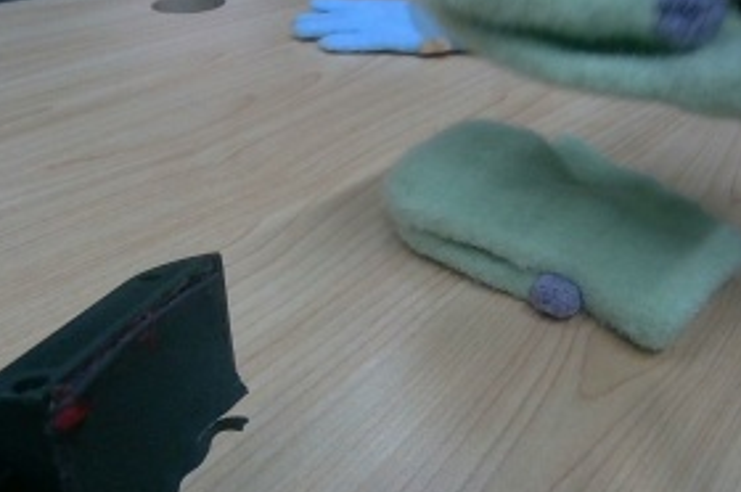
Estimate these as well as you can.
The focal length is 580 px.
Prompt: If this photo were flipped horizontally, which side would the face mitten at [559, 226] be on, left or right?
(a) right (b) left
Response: (b)

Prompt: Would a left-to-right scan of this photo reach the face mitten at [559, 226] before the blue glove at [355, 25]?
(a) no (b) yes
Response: (a)

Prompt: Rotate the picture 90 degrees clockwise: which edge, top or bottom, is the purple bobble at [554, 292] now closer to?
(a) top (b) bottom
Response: (b)

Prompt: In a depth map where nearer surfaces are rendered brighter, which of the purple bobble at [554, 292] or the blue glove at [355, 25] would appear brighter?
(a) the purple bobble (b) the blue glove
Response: (a)

